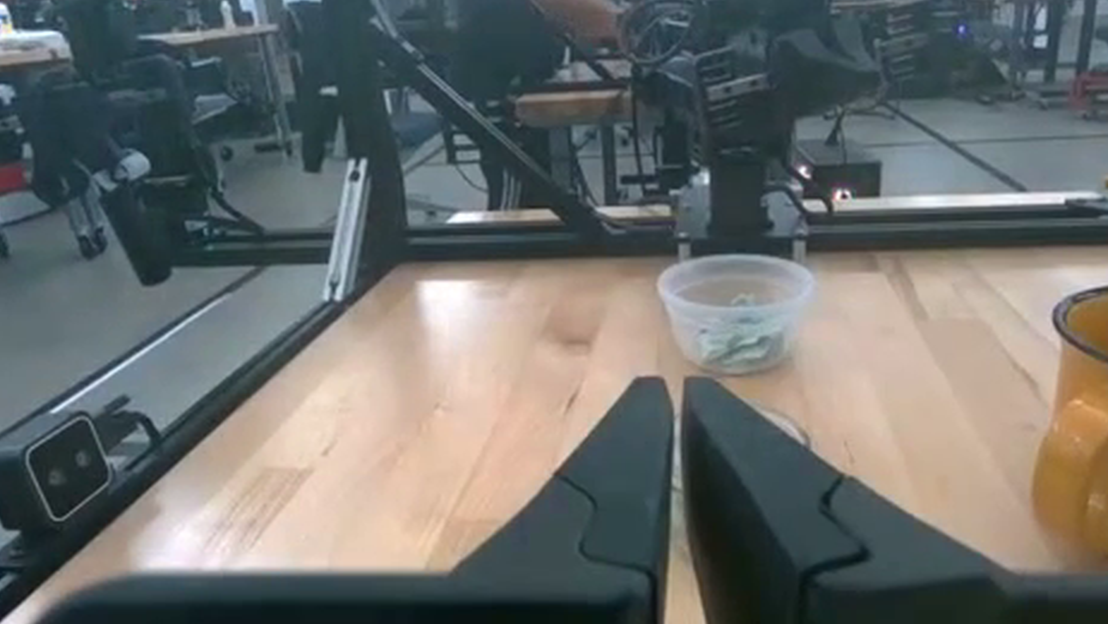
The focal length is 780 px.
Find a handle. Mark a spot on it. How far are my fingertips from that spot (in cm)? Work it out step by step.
Where the fingertips would meet: at (681, 424), depth ≈ 10.9 cm
Handle: at (1082, 474), depth ≈ 29.0 cm
Ahead = object depth - fingertip depth = 29.0 - 10.9 = 18.1 cm
Right of the fingertips ≈ 16.8 cm
Down from the fingertips ≈ 5.0 cm
Total distance = √(ahead² + right² + down²) = √(18.1² + 16.8² + 5.0²) = 25.2 cm
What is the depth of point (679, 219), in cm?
75.7
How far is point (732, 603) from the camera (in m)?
0.083
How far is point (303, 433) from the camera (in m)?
0.472
